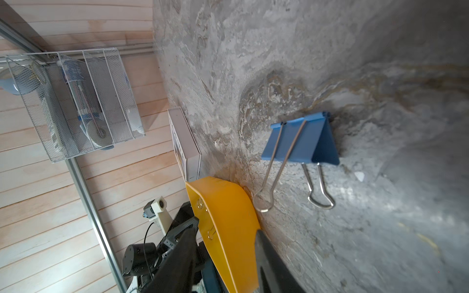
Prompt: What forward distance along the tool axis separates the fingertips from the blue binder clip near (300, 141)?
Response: 3.7 centimeters.

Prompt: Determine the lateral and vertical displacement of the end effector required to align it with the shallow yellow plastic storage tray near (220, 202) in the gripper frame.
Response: 0.8 centimeters left / 8.0 centimeters down.

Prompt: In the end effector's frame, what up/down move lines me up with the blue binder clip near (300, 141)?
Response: 4.0 centimeters up.

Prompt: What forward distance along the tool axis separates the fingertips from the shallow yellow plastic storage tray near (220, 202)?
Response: 10.8 centimeters.

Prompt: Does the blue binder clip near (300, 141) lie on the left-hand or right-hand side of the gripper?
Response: Right.

